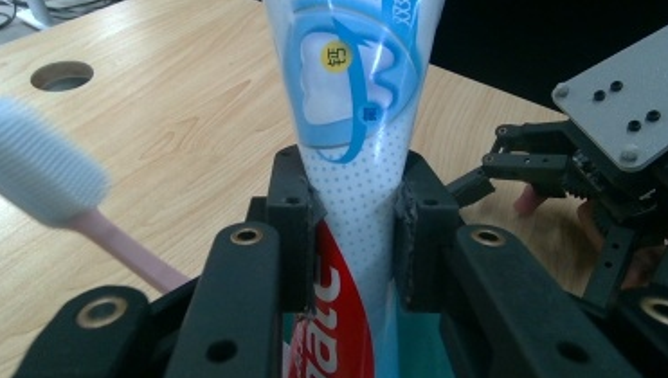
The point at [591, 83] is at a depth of eighteen centimetres.
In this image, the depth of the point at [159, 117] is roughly thirty-one centimetres.
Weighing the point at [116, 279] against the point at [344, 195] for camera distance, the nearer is the point at [344, 195].
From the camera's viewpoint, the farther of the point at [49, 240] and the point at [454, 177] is the point at [454, 177].
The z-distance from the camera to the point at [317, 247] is nine centimetres.
